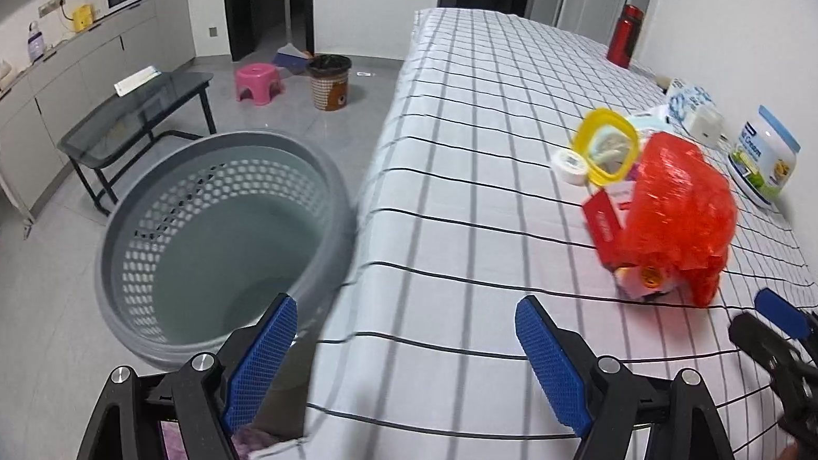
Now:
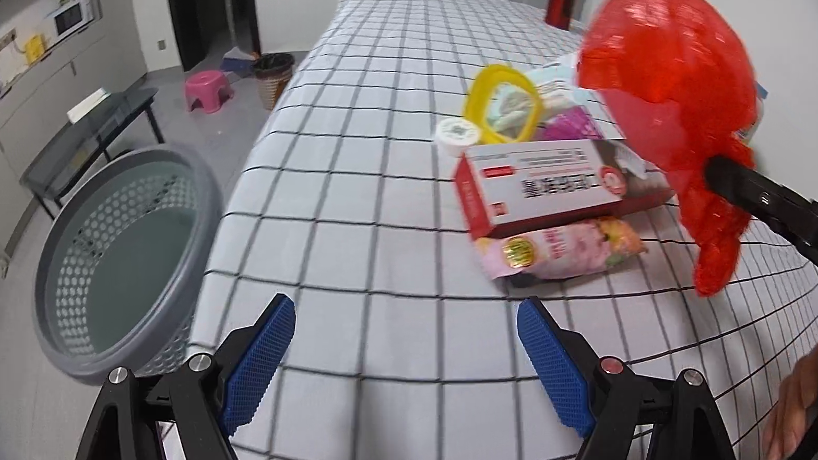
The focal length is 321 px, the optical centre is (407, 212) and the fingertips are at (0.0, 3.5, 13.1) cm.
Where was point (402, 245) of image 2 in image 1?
[546, 253]
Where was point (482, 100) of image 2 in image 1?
[587, 137]
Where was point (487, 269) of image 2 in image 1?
[625, 285]
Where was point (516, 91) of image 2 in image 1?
[614, 132]
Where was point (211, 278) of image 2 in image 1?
[378, 269]
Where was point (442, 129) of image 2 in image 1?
[559, 158]
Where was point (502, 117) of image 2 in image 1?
[600, 153]
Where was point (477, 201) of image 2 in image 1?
[613, 228]
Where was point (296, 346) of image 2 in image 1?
[475, 333]
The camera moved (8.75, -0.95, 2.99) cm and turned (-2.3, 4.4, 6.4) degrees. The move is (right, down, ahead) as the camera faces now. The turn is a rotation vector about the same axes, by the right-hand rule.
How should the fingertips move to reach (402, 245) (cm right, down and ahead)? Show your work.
Match in image 1: (546, 253)
Lens distortion: too large to triangulate
Estimated depth ~ 19.0 cm
Right of the camera = (x - centre x) * depth / focal length = (402 - 407) * 19.0 / 321 = -0.3 cm
Down from the camera = (y - centre y) * depth / focal length = (245 - 212) * 19.0 / 321 = 2.0 cm
From the fingertips = (right, down, depth) - fingertips = (-0.3, 2.0, 19.0) - (0.0, 3.5, 13.1) = (-0.3, -1.5, 5.9) cm
Between the fingers? no
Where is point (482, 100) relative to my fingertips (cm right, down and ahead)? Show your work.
Match in image 1: (587, 137)
Lens distortion: too large to triangulate
Estimated depth ~ 26.3 cm
Right of the camera ~ 6.6 cm
Down from the camera ~ -9.8 cm
From the fingertips = (right, down, depth) - fingertips = (6.6, -9.8, 26.3) - (0.0, 3.5, 13.1) = (6.6, -13.3, 13.2) cm
Between the fingers? no
